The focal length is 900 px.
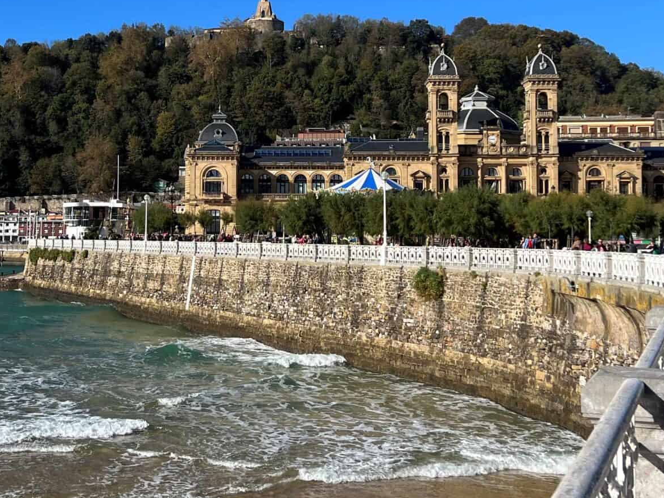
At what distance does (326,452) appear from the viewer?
14022 mm

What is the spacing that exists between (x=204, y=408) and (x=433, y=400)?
4709 mm

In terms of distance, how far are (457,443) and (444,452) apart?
0.72 m

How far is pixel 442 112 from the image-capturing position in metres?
79.0

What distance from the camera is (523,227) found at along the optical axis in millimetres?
55977

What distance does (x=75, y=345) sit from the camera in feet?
88.9

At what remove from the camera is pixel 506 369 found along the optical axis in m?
19.8

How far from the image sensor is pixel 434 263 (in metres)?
24.6

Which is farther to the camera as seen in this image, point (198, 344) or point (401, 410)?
point (198, 344)

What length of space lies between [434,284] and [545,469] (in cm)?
1043

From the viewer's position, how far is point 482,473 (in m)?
13.0

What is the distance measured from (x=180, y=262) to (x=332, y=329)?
12668 mm

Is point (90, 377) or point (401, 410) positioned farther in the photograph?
point (90, 377)

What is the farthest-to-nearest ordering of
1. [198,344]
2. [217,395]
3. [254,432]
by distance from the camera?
[198,344], [217,395], [254,432]

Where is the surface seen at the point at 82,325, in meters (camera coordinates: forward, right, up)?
(33.43, -9.42, -2.90)

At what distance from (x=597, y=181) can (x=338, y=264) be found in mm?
56203

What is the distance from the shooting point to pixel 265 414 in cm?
1676

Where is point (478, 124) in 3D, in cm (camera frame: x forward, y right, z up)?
(8029, 1257, 1098)

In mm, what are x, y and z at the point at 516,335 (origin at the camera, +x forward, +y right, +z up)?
(20165, 3840, -1788)

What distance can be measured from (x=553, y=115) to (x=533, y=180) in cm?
586

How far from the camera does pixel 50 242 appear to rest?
5206 cm

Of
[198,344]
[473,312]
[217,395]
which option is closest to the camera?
[217,395]

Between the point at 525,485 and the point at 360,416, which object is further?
the point at 360,416
